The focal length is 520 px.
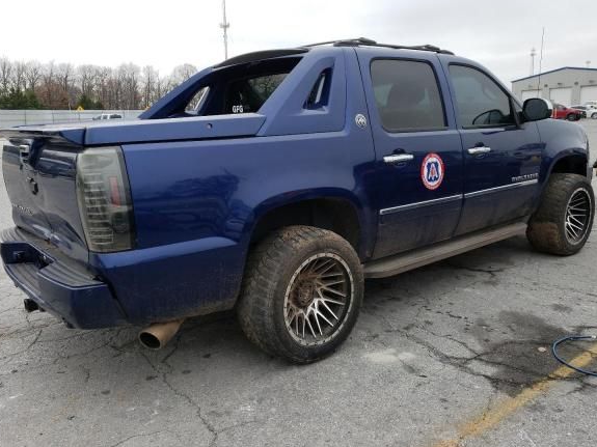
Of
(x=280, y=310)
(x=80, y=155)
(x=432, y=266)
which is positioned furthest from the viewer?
(x=432, y=266)

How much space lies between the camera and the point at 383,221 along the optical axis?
3.48 meters

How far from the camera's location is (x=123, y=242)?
95.4 inches

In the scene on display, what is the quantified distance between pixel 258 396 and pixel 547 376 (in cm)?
163

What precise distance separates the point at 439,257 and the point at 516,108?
1.71 m

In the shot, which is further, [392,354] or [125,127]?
[392,354]

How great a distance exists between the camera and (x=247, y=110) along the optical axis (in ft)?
13.6

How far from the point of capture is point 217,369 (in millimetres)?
3124

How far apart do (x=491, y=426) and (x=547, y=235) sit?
311 cm

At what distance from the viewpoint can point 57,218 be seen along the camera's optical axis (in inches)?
107

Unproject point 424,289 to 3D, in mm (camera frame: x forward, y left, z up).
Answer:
(4391, -1070, -566)

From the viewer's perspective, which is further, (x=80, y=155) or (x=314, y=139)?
(x=314, y=139)

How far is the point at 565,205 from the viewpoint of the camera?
4.99 metres

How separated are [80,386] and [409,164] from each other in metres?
2.48

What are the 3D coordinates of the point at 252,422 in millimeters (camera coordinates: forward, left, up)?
(2576, 228, -995)

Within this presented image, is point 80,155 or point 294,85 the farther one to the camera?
point 294,85

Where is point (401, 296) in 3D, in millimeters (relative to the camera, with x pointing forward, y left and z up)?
(4266, -851, -601)

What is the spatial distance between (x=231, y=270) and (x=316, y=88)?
4.29ft

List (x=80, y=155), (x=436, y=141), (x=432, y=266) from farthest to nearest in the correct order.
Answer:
(x=432, y=266) > (x=436, y=141) > (x=80, y=155)

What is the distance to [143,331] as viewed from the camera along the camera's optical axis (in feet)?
8.76

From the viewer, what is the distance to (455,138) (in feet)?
12.7

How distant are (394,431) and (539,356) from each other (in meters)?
1.26

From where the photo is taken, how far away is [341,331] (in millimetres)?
3221
